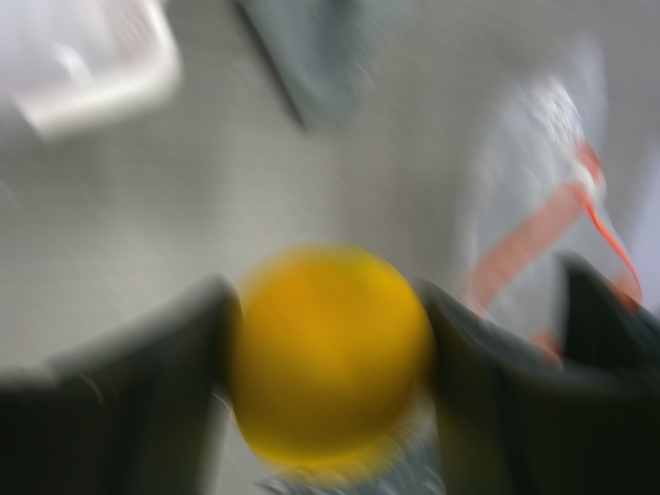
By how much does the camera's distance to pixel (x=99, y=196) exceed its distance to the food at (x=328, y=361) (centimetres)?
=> 14.5
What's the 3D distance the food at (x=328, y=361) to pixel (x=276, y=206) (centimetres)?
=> 22.3
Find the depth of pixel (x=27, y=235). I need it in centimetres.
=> 23.4
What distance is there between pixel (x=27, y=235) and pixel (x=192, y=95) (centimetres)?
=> 13.0
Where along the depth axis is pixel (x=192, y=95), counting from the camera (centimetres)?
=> 26.0
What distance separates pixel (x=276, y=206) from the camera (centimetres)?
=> 31.4
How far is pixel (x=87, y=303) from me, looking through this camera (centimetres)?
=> 26.1
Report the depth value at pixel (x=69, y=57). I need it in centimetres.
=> 22.1
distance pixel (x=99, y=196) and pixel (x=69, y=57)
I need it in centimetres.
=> 7.8
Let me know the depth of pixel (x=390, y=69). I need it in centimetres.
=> 33.3
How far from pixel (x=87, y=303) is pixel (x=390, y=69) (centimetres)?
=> 28.7
